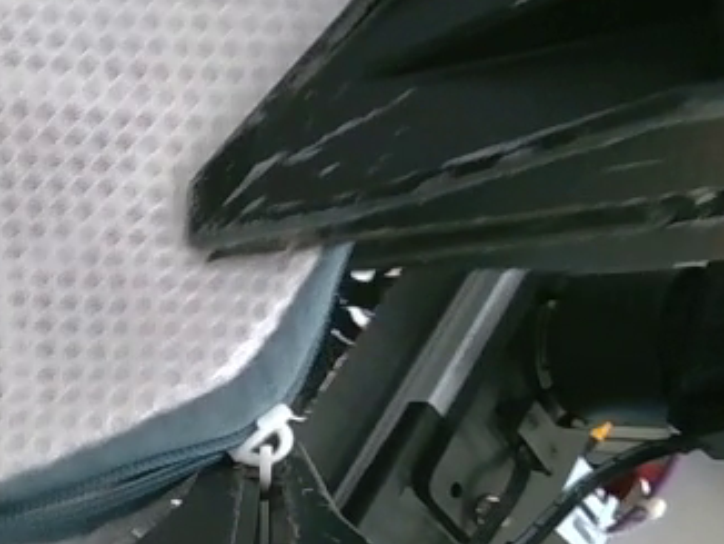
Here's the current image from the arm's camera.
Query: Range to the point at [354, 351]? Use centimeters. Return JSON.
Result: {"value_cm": 32.0}
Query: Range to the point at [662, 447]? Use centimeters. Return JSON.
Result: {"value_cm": 33.8}
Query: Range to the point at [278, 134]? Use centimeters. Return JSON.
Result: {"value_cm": 13.1}
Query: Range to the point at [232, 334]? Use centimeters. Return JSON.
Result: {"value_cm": 12.0}
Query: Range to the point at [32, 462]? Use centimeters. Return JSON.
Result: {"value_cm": 10.6}
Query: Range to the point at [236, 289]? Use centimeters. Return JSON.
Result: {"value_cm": 12.4}
